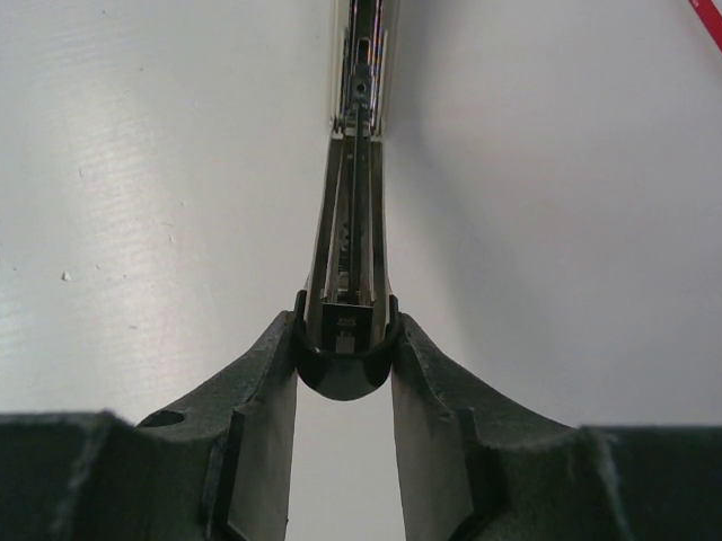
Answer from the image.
**Question:** Quick one: depth of the spot at pixel 617,73 in millimeters? Roughly is fine.
**Answer:** 249

**Question:** I'd like to know the distance between the spot at pixel 373,428 and the spot at pixel 617,73. [millimeters] Roughly is fine.
**Answer:** 221

**Question:** how far apart the spot at pixel 186,191 and the spot at pixel 68,29
[millimeters] Roughly is fine.
**Answer:** 109

**Question:** Tell me how far into the scene the spot at pixel 196,165 sits, measured from the camera. [millimeters] Roughly is fine.
**Answer:** 253

**Question:** Depth of the spot at pixel 186,191 from the viewer in millimeters? Roughly is fine.
**Answer:** 253

**Question:** Does the spot at pixel 373,428 lie beyond 170 millimeters of the camera?
**Answer:** Yes

**Question:** What's the depth of the spot at pixel 68,29 in this frame in millimeters? Roughly is fine.
**Answer:** 255

